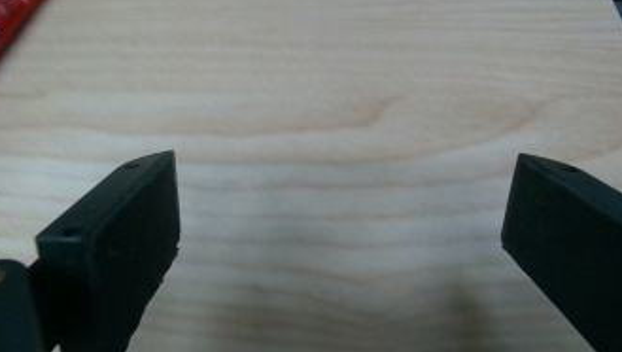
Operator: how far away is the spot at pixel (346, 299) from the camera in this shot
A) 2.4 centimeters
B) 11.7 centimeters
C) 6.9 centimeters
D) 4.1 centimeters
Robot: B
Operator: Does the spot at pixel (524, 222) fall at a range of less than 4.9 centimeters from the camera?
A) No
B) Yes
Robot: A
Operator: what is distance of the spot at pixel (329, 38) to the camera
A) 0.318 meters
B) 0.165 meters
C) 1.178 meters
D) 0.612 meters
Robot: B
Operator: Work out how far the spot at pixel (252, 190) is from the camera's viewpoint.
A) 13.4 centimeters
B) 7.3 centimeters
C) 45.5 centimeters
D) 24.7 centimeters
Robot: A
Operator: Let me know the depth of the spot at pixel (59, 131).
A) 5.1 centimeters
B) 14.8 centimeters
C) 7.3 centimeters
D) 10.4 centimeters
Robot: B
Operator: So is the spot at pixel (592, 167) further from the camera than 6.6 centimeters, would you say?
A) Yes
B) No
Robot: A
